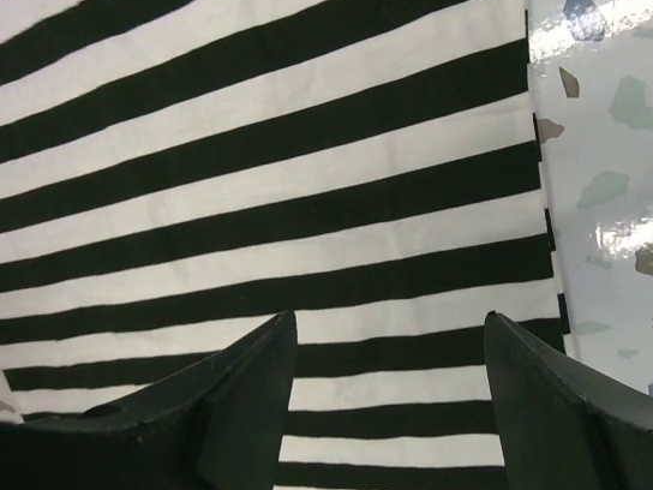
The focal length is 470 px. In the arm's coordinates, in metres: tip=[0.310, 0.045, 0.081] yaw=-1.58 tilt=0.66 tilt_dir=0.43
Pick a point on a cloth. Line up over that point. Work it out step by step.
Cloth: pixel (235, 149)
Spot straight below the gripper: (442, 262)
Gap right in the picture ≈ -0.105 m
Gap up in the picture ≈ 0.050 m
Picture right, in the arm's axes = (cos(yaw), sin(yaw)) = (cos(-1.58), sin(-1.58)) = (-0.009, -1.000)
Picture up, in the arm's axes = (-sin(yaw), cos(yaw)) = (1.000, -0.009)
Move = gap right * picture right + gap up * picture up = -0.105 * (-0.009, -1.000) + 0.050 * (1.000, -0.009) = (0.051, 0.105) m
New position = tip + move = (0.310, 0.045) + (0.051, 0.105) = (0.361, 0.150) m
Length of the move = sqrt(0.051^2 + 0.105^2) = 0.117 m
Lined up to begin with (within 0.02 m)? 0.117 >= 0.02, so no
